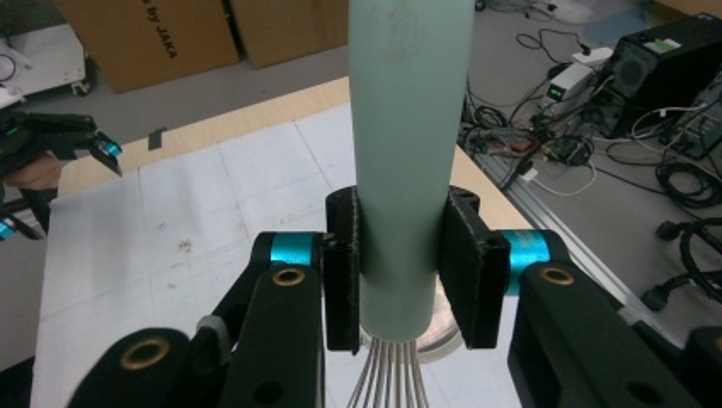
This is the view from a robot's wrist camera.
farther from camera: point (160, 318) than point (176, 184)? Return a boolean. False
So how far away from us is point (681, 238) in this picture in metres? Roughly is fine. About 1.01 m
Determine whether point (489, 90) is positioned at a distance of less than 4 m from the camera. Return a boolean. True
What depth would a depth sensor at the camera report for point (300, 245) in metres? Roughly is fine. About 0.08 m
